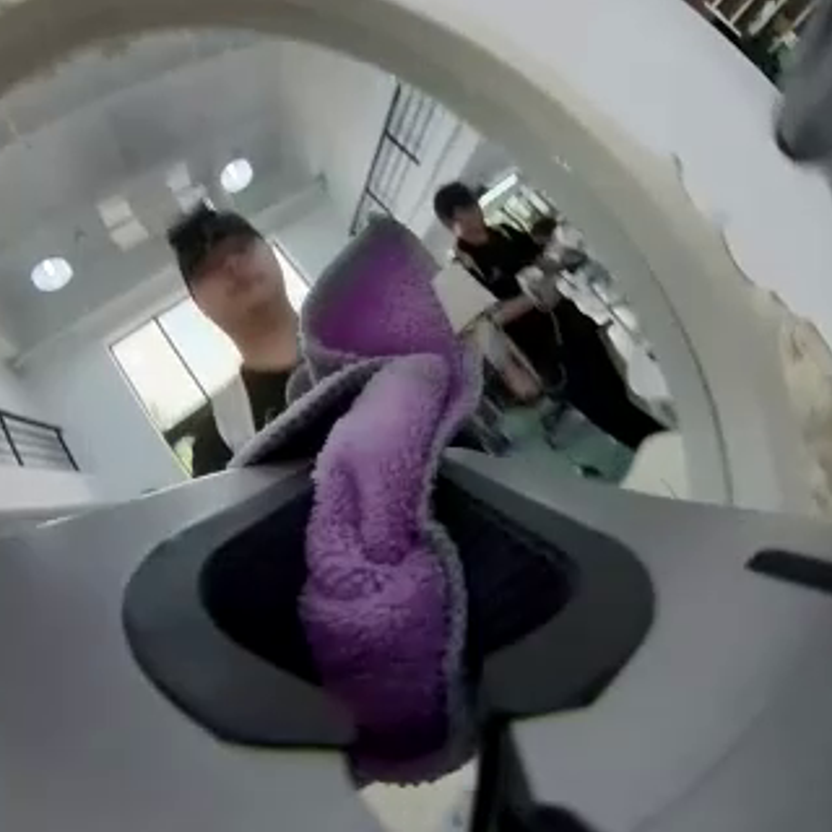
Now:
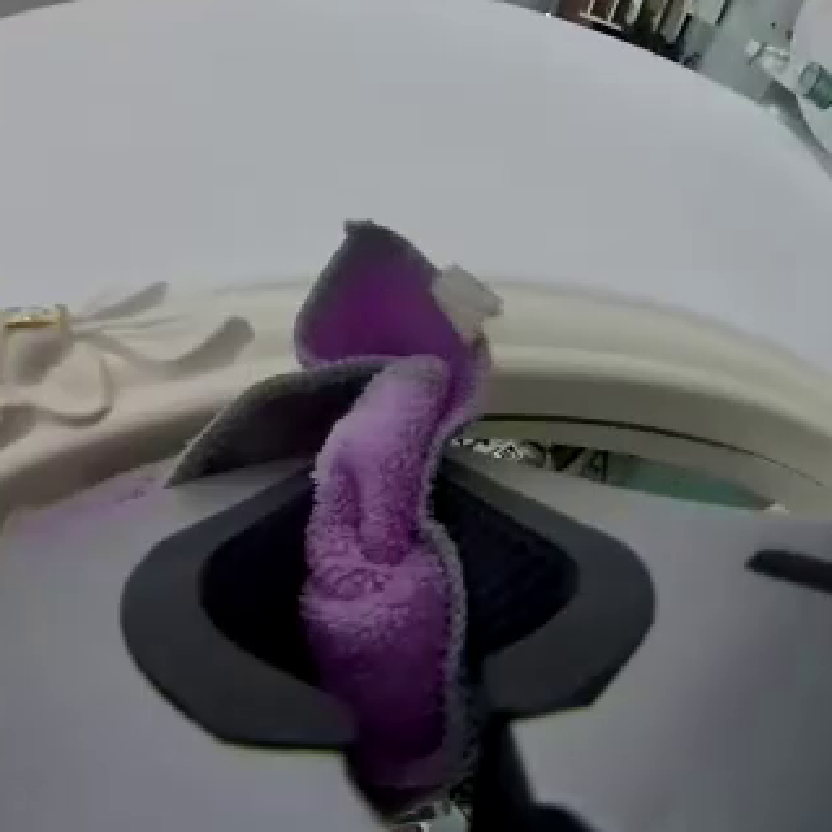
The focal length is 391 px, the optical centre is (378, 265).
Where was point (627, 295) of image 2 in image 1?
[451, 3]
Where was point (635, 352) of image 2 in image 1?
[431, 10]
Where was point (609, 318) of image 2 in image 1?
out of view
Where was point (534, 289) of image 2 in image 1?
out of view
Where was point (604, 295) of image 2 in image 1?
out of view
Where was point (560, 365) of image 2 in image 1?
out of view
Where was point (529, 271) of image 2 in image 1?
out of view
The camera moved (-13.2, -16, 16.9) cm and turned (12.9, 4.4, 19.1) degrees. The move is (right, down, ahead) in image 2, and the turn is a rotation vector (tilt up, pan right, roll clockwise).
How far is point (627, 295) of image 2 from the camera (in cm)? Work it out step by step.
Same point in image 1: (451, 3)
Lens distortion: too large to triangulate
Estimated depth ≈ 15.2 cm
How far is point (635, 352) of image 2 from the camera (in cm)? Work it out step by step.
Same point in image 1: (431, 10)
Lens distortion: too large to triangulate
Estimated depth ≈ 13.0 cm
